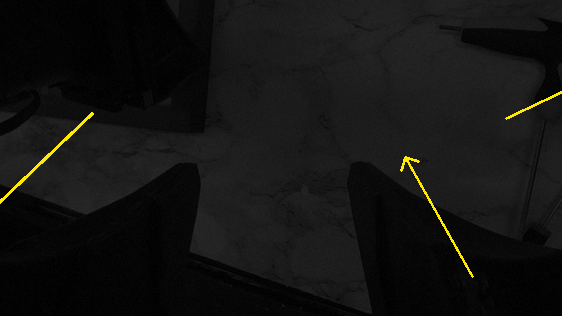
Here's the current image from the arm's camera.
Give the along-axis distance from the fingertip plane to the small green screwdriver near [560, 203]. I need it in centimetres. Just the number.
1.9

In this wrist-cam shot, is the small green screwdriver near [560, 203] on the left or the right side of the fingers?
right

